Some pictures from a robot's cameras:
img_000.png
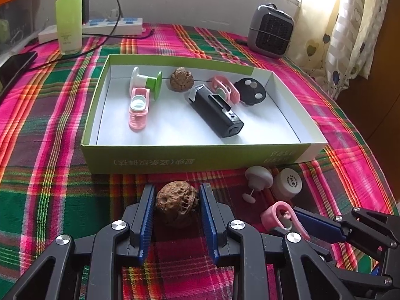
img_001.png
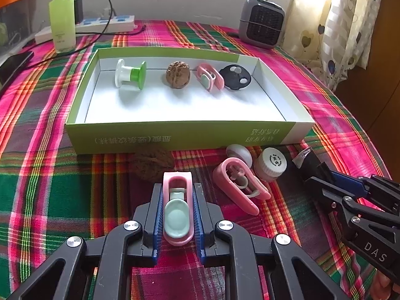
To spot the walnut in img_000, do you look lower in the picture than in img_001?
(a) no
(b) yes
b
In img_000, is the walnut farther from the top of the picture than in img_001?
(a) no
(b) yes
b
